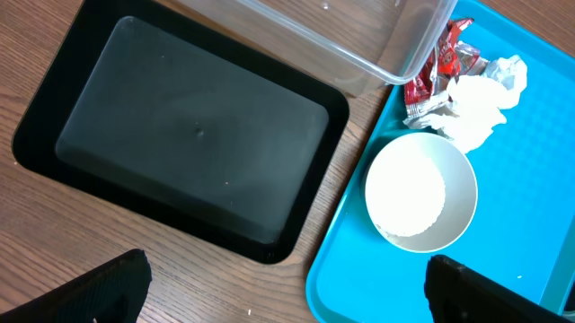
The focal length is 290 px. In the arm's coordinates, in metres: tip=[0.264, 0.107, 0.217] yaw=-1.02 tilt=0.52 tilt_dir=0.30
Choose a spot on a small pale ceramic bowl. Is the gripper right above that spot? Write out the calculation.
Small pale ceramic bowl: pixel (424, 146)
Spot straight below the gripper: (258, 203)
Offset right in the picture ≈ 0.179 m
Offset up in the picture ≈ 0.062 m
Picture right, in the arm's axes = (cos(yaw), sin(yaw)) = (cos(-1.02), sin(-1.02)) = (0.523, -0.852)
Picture up, in the arm's axes = (-sin(yaw), cos(yaw)) = (0.852, 0.523)
Move = offset right · picture right + offset up · picture up = 0.179 · (0.523, -0.852) + 0.062 · (0.852, 0.523) = (0.146, -0.120) m
Target = tip + move = (0.264, 0.107) + (0.146, -0.120) = (0.410, -0.013) m
Distance to move = √(0.146² + (-0.120)²) = 0.189 m
Lined up (within 0.02 m)? 0.189 ≥ 0.02, so no
